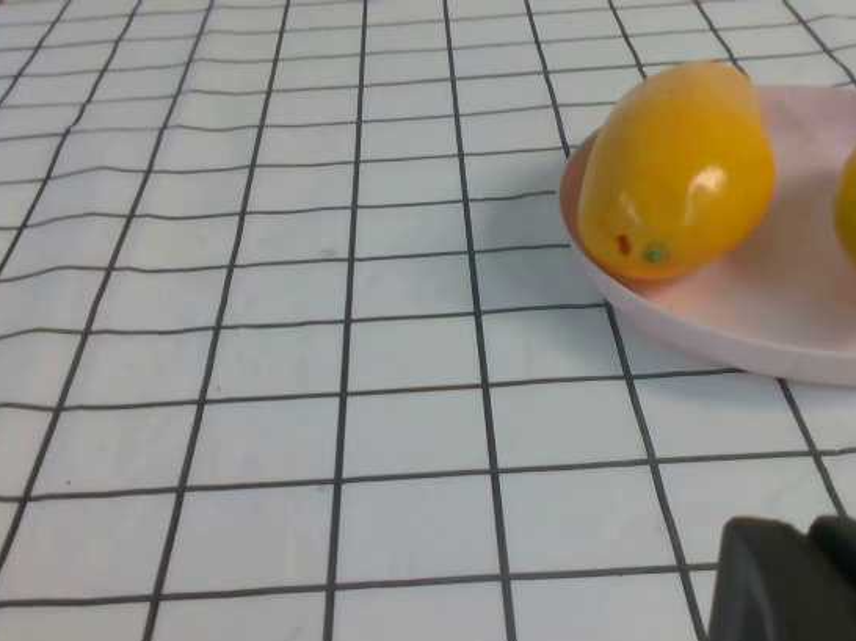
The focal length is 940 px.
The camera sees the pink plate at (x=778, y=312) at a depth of 13.2 in.
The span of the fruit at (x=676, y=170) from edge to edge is 2.5 in.
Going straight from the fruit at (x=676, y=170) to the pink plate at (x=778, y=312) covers 2.7 in.
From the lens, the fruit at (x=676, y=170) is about 12.1 in away.
